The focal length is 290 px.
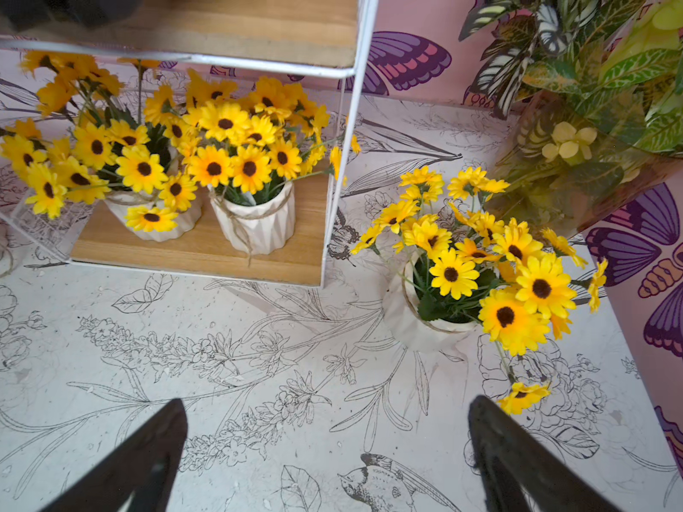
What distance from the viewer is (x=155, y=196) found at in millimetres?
240

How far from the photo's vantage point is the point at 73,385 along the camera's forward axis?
10.58 inches

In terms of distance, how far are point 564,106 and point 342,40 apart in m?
0.278

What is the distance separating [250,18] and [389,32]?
444mm

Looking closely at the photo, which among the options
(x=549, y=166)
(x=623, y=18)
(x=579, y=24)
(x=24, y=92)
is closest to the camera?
(x=623, y=18)

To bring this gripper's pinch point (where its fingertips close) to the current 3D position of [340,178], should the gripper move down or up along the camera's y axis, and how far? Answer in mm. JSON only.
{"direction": "up", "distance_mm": 97}

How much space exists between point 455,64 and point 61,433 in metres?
0.708

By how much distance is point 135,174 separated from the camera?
215mm

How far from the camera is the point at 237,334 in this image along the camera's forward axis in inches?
12.20

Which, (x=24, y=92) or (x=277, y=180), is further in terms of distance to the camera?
(x=24, y=92)

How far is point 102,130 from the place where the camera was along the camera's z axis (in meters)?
0.211

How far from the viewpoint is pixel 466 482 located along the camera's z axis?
0.910 ft

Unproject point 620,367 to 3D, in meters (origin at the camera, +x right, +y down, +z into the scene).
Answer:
(0.320, 0.119, 0.348)

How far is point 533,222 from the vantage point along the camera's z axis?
388 mm

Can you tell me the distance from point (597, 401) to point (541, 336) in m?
0.189

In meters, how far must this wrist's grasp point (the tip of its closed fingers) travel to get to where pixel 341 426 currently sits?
0.216

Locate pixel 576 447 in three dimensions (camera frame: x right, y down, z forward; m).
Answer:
(0.235, 0.180, 0.303)

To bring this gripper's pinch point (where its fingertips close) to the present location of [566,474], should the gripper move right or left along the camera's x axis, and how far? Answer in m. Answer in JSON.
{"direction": "right", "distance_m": 0.054}

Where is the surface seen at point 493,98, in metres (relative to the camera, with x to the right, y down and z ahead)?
(0.139, -0.135, 0.268)

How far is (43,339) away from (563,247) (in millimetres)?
493

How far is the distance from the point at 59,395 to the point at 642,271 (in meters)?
0.680

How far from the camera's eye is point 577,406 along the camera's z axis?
0.322m

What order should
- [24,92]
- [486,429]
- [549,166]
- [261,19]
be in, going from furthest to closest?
[24,92]
[549,166]
[261,19]
[486,429]

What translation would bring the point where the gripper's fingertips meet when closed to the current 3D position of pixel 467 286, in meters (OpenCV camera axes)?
(0.099, -0.028, 0.128)

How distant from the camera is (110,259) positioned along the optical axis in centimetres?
31.9

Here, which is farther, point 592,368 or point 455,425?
point 592,368
